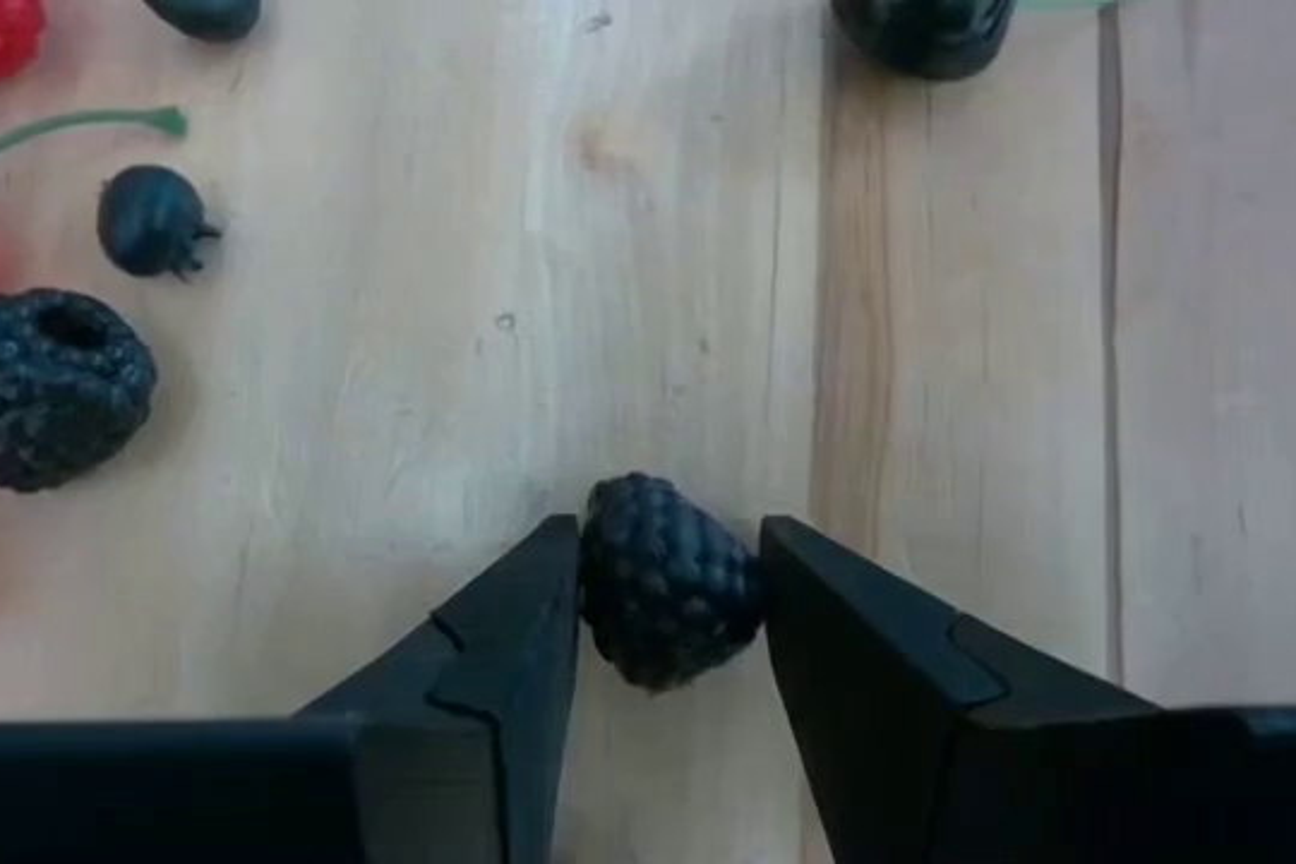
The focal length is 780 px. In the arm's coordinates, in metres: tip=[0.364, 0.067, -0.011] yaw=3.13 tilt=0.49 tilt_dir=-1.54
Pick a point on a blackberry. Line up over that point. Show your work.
Blackberry: pixel (663, 577)
Where the gripper would land: (685, 562)
Offset right in the picture ≈ -0.003 m
Offset up in the picture ≈ -0.002 m
Picture right, in the arm's axes = (cos(yaw), sin(yaw)) = (cos(3.13), sin(3.13)) = (-1.000, 0.012)
Picture up, in the arm's axes = (-sin(yaw), cos(yaw)) = (-0.012, -1.000)
Move = offset right × picture right + offset up × picture up = -0.003 × (-1.000, 0.012) + (-0.002) × (-0.012, -1.000) = (0.003, 0.002) m
New position = tip + move = (0.364, 0.067) + (0.003, 0.002) = (0.367, 0.069) m
Distance to move = √(0.003² + 0.002²) = 0.004 m
Lined up before moving (within 0.02 m)? 0.004 < 0.02, so yes
